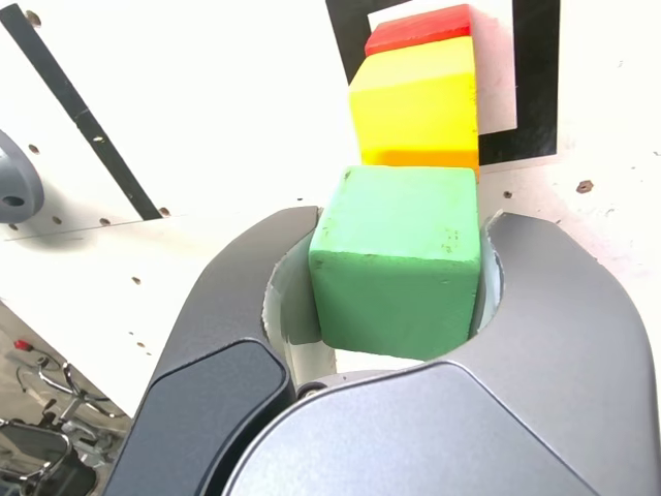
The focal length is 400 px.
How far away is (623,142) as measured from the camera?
196mm

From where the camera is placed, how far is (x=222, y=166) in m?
0.264

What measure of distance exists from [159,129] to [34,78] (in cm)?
8.5

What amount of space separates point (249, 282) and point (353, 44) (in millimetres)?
157

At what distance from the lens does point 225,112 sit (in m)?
0.237

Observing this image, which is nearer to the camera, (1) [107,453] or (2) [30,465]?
(2) [30,465]

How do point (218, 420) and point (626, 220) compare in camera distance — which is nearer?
point (218, 420)

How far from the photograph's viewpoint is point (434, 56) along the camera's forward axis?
136mm

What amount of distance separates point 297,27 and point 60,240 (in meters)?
0.296

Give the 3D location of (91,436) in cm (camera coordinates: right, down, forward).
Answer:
(-170.4, 135.8, 288.3)

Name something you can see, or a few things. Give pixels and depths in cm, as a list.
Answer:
- yellow cube (416, 109): 12.7 cm
- green cube (398, 258): 9.2 cm

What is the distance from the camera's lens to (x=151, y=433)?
0.061 metres

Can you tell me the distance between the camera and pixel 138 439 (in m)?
0.061

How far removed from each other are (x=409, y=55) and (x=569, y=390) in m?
0.125

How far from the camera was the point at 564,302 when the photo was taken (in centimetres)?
7.1

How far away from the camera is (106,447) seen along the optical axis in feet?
9.871

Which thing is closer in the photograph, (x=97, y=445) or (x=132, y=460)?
(x=132, y=460)

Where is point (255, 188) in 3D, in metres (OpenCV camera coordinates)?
(-0.048, -0.040, 0.269)
